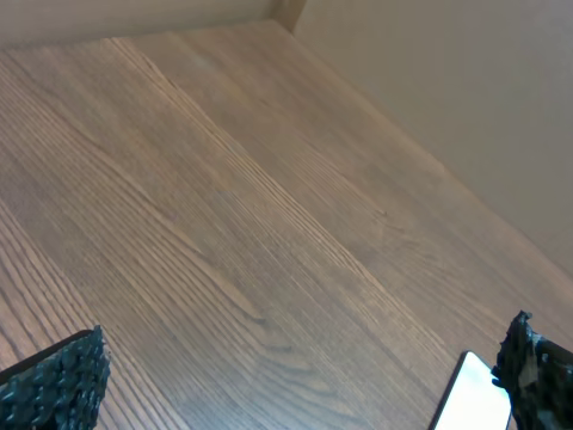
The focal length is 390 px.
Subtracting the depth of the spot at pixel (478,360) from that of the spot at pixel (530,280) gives 16.5cm.
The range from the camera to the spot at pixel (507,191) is 71.4cm.
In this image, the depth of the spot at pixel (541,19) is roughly 59.1cm.
